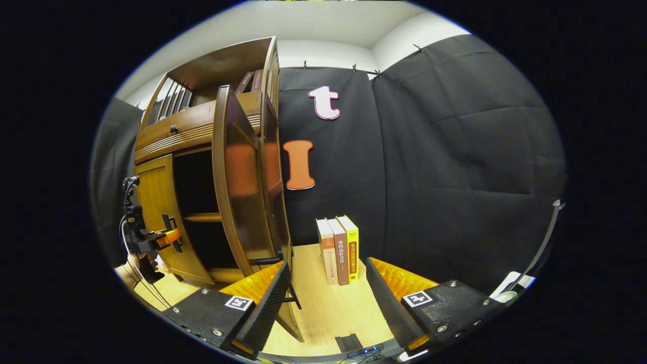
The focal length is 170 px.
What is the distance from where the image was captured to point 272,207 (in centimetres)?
43.0

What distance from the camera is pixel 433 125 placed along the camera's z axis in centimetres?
67.2

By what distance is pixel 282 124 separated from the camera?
2.889ft

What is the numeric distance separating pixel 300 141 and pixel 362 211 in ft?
2.076

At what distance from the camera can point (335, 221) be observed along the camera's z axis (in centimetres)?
61.3

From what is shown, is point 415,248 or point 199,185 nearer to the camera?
point 199,185

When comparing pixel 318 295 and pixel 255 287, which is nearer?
pixel 255 287

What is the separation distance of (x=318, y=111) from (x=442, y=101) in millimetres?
754

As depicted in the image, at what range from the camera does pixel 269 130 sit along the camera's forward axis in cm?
46.8

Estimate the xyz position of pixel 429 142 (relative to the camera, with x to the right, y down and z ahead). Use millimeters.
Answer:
(577, -269, 724)

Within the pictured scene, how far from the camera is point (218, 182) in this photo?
11.0 cm

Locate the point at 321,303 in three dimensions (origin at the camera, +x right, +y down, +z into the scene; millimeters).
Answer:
(-12, 468, 425)

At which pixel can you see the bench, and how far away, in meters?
(324, 308), 0.396 meters

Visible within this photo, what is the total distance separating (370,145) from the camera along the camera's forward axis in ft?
3.310

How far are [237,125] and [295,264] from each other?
77.5cm

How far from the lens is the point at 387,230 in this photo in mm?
1063

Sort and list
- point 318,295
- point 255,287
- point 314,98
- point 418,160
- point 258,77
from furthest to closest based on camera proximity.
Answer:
point 314,98 > point 418,160 > point 258,77 > point 318,295 > point 255,287

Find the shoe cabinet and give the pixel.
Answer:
(202, 166)

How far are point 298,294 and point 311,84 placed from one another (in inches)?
53.12
